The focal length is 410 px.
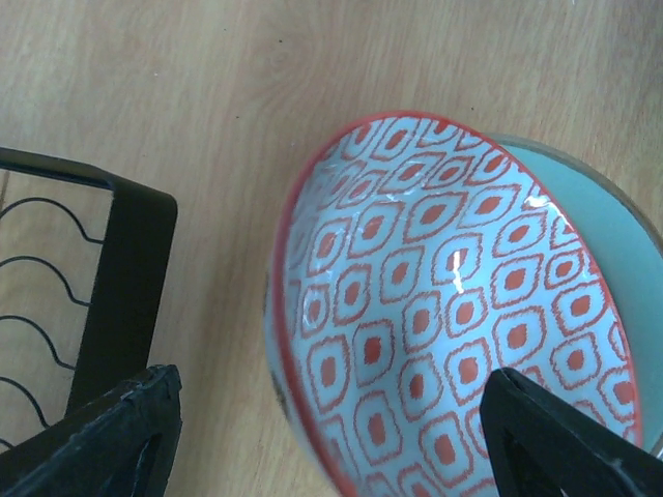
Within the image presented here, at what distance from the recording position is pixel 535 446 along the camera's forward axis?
0.07 metres

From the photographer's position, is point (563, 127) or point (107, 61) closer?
point (563, 127)

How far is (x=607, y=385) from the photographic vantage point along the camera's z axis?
0.398ft

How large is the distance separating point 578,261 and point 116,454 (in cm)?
14.0

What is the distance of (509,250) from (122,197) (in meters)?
0.16

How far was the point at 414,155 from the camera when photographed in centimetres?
12.6

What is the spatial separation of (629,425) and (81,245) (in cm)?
28.0

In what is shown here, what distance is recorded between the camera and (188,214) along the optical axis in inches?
9.40

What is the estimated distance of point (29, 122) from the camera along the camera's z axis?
0.867ft

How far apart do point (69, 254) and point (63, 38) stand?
5.57 inches

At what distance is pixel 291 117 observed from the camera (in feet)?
0.76

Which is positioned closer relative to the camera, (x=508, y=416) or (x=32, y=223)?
(x=508, y=416)

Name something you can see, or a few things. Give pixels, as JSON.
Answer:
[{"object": "red-patterned bowl", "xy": [445, 311]}]

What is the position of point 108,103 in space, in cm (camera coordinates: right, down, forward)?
(-13.9, -9.0, 25.4)

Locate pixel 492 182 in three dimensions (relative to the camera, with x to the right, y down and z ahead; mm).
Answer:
(55, -21, 136)

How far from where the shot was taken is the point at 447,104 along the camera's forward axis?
214 mm

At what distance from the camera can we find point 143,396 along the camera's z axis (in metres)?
0.08

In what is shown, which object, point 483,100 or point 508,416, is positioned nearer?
point 508,416
